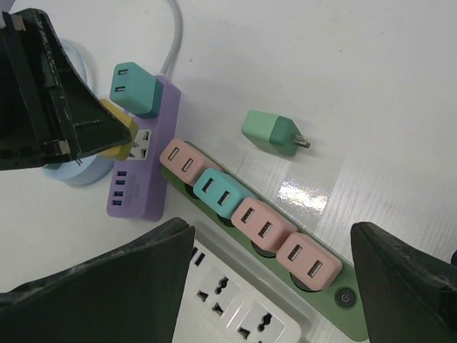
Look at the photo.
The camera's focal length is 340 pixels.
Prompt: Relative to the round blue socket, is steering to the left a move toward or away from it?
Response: toward

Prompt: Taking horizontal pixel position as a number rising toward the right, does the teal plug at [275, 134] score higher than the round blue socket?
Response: yes

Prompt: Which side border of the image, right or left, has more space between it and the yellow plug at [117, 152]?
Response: right

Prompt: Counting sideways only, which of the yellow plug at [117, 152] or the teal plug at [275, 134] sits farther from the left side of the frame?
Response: the teal plug

